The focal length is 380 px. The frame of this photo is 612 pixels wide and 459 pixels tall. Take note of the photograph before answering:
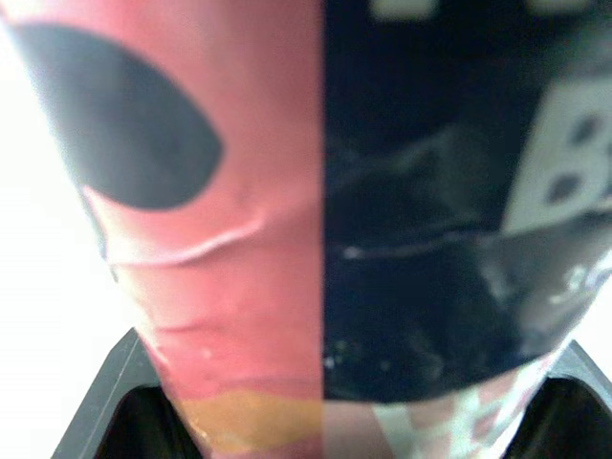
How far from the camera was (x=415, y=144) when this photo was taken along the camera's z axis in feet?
0.146

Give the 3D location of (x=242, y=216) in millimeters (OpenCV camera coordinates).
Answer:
(-8, -2, 48)

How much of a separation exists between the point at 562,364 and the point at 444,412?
0.88 inches

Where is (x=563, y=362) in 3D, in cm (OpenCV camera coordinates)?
(4.3, 2.3, 6.3)

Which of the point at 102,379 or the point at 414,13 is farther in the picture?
the point at 102,379

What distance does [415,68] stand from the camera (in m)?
0.042

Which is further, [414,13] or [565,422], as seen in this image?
[565,422]

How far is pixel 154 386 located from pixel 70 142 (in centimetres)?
4.1

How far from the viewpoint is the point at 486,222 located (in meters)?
0.053

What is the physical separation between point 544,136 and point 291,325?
0.141ft

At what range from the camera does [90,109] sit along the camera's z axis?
0.153 ft

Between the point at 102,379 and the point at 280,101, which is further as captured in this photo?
the point at 102,379

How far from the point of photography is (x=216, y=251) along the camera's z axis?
0.050 metres

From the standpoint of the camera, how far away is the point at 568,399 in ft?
0.199

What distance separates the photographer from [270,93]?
43mm

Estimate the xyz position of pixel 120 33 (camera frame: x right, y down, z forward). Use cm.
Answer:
(-2.1, -2.2, 4.2)

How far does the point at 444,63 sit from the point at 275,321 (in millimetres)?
39

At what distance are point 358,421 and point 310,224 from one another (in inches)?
1.38

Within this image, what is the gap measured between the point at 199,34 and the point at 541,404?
77 mm

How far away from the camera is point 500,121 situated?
0.154ft

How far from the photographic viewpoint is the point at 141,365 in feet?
0.215
